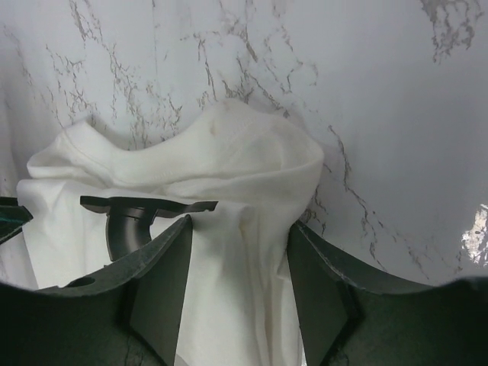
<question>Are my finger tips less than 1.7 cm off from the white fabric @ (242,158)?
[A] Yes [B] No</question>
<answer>B</answer>
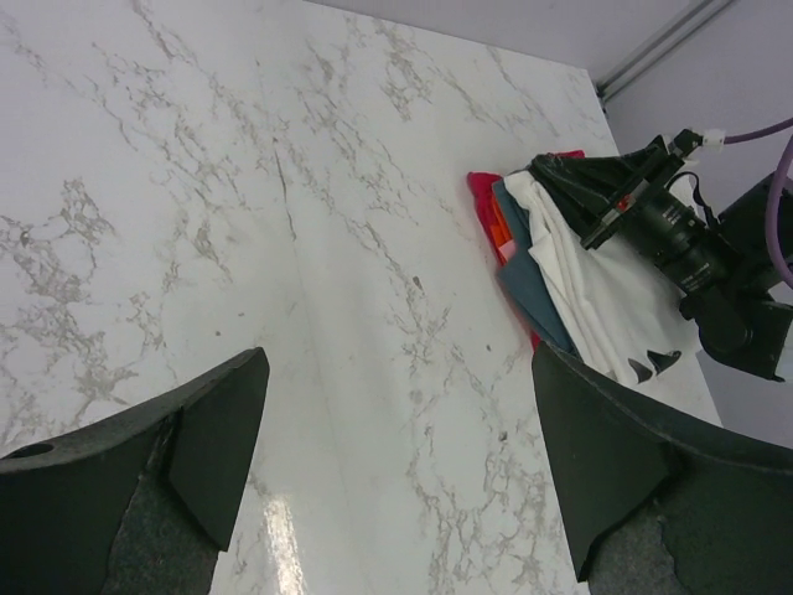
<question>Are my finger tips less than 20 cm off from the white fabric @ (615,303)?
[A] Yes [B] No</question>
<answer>B</answer>
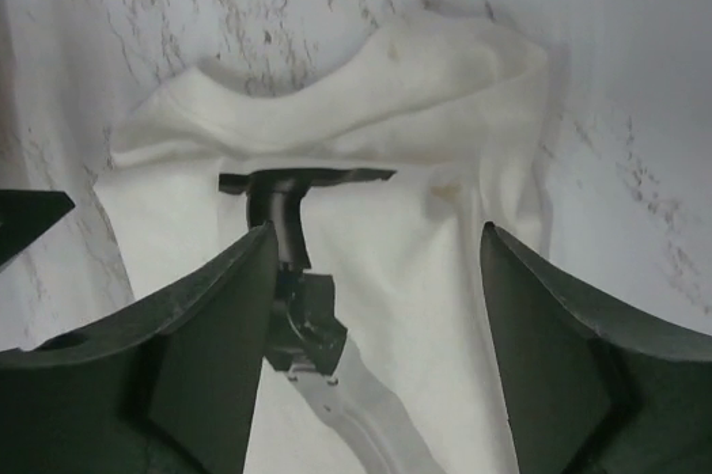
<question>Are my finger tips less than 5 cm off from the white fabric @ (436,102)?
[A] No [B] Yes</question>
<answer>A</answer>
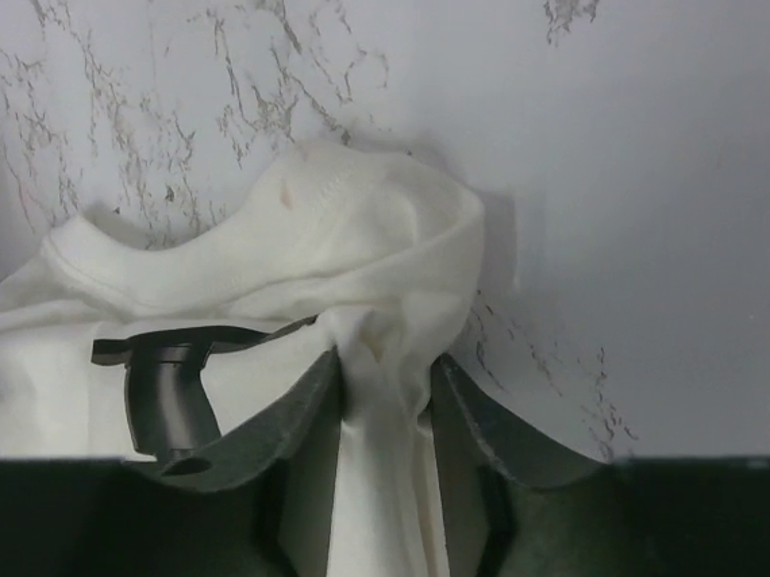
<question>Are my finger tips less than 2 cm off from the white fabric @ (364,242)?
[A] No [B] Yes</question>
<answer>A</answer>
